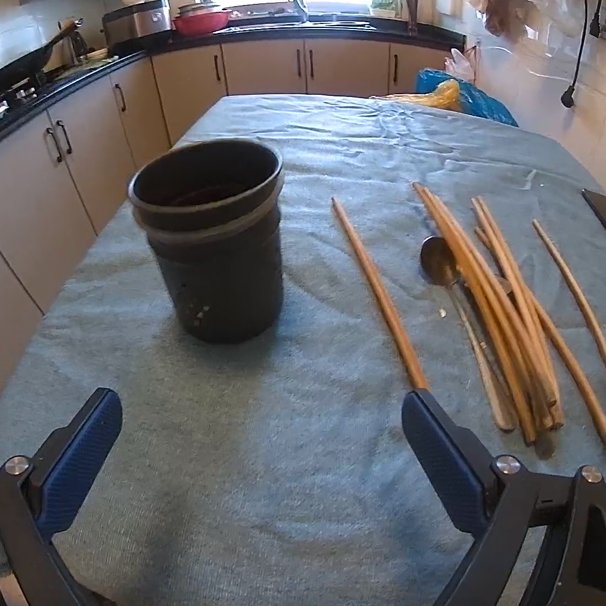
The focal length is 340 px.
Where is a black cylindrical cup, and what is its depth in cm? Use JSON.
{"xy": [198, 195], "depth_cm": 20.4}
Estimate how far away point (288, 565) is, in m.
0.120
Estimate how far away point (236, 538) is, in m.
0.131
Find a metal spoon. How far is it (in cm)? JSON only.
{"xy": [437, 258], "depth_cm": 23.5}
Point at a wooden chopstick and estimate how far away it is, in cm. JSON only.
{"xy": [409, 358], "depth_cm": 19.0}
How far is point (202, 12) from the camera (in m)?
1.301
